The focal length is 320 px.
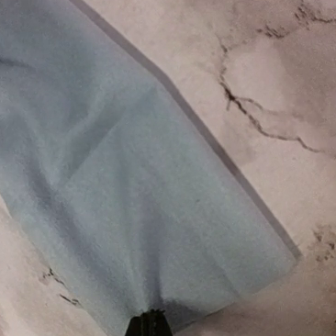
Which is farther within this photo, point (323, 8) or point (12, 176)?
point (12, 176)

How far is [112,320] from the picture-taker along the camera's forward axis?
0.10m

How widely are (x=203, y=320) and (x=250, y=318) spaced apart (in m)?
0.01

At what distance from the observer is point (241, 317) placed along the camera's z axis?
9.0 centimetres

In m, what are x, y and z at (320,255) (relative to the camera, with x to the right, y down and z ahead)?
(0.045, 0.025, 0.084)

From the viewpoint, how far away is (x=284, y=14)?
3.07 inches

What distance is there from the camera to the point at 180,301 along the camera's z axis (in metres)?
0.09

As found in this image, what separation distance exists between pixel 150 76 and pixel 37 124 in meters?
0.04

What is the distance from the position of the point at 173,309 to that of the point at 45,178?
0.06 meters

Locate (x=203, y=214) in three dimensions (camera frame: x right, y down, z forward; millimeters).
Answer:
(10, 13, 87)

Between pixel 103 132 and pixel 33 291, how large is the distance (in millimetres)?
64

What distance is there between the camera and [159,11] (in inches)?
3.30

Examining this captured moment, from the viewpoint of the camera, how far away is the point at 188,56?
84 millimetres

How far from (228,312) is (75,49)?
9.2 cm

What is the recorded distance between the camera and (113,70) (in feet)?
0.28

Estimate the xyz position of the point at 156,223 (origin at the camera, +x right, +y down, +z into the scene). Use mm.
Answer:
(-3, 16, 89)

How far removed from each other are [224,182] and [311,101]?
0.03m

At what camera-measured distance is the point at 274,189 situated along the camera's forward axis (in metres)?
0.08

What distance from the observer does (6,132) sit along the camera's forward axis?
9.4 centimetres
